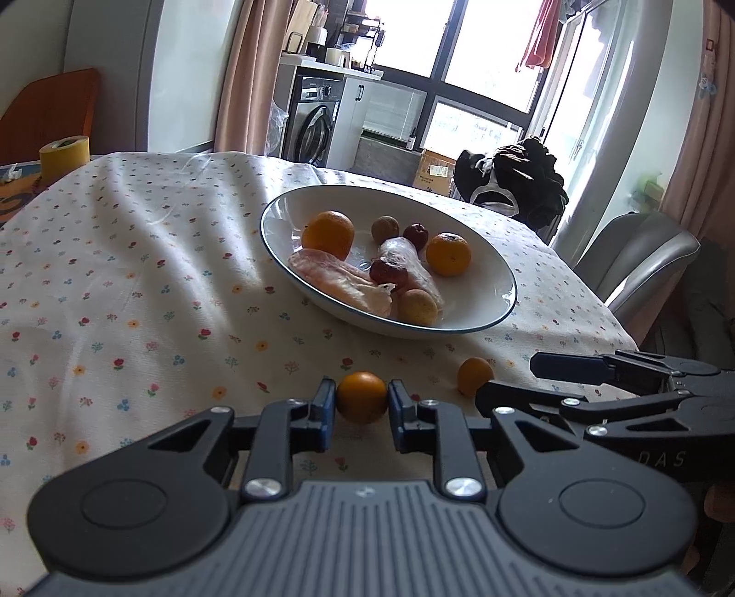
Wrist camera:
If the large orange near (x=330, y=231) were nudged slightly to the left from the camera's view, would the large orange near (x=330, y=231) and the small orange near (x=448, y=251) end up further apart or closer together? Answer: Further apart.
In top-left-origin pixel coordinates, would checking whether the y of the small orange near (x=448, y=251) exceeds the y of the smallest orange near (x=476, y=372) return true? Answer: No.
In top-left-origin pixel coordinates, would checking whether the y of the small orange near (x=448, y=251) exceeds the y of the smallest orange near (x=476, y=372) return true? Answer: No.
If the peeled pomelo segment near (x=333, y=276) and the smallest orange near (x=476, y=372) swapped places, would the peeled pomelo segment end up farther right in the picture? Answer: Yes.
If the image were spun half a turn in its own plane, would the small orange near (x=448, y=251) lie to the left or right of the peeled pomelo segment? Answer: Left.
After an up-down flip of the picture, where would the smallest orange near (x=476, y=372) sit relative to the large orange near (x=330, y=231): left or right? Answer: Right.
